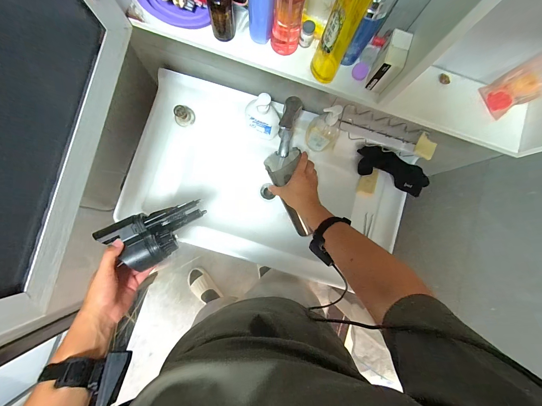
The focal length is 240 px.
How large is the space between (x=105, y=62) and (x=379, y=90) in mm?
435

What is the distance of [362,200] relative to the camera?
30.15 inches

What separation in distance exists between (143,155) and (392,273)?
2.340ft

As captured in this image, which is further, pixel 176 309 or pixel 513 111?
pixel 176 309

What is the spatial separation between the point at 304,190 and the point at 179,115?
17.33 inches

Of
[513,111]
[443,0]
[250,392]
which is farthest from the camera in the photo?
[513,111]

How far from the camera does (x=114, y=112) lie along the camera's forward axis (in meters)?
0.734

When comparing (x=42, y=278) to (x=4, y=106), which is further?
(x=42, y=278)

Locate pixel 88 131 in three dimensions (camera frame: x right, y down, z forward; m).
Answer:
(-0.274, -0.107, 0.363)

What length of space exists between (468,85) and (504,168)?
35.6 cm

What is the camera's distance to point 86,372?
35.7cm

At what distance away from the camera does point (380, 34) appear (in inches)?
15.99

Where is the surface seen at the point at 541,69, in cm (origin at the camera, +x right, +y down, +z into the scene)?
(41.1, -20.3, 36.8)

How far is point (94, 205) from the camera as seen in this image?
77.5 centimetres

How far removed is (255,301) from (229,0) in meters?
0.513

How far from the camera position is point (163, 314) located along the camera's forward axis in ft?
4.748

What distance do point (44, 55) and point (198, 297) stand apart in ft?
4.424

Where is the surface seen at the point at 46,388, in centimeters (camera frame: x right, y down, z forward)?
(-30.3, 25.0, 32.7)

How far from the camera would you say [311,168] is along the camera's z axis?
642 mm

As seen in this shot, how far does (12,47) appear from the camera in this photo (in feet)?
0.877

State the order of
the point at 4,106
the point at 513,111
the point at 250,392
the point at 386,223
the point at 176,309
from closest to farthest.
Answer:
the point at 250,392 < the point at 4,106 < the point at 513,111 < the point at 386,223 < the point at 176,309

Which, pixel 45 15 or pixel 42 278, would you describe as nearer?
pixel 45 15

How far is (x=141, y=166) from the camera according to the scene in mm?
722
